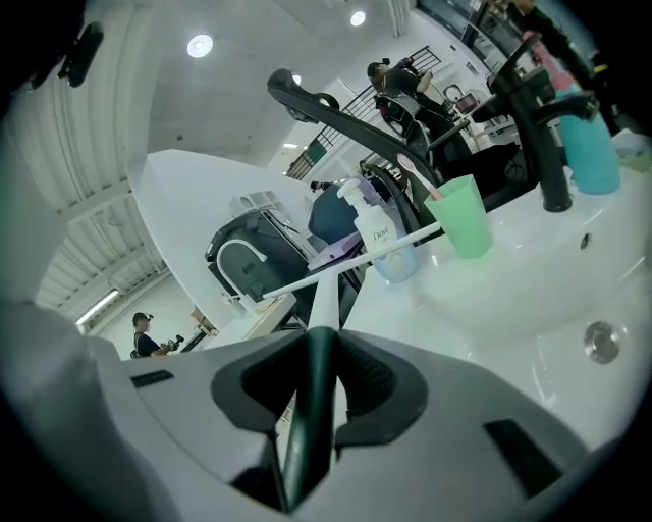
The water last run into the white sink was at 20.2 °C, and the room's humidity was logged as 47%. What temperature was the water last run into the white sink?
The water was at 20.2 °C.

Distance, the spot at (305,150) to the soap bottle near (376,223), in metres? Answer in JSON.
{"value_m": 6.46}

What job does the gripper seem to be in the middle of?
Handling or tidying items at a bathroom sink.

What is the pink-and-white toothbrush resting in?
The toothbrush is in the light green cup.

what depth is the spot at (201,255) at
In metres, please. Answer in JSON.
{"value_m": 1.08}

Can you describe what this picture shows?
A wide-angle wrist view shows a gripper by a white sink with a green cup, a pump bottle and a pink-topped spray bottle, with people and equipment in a bright room behind.

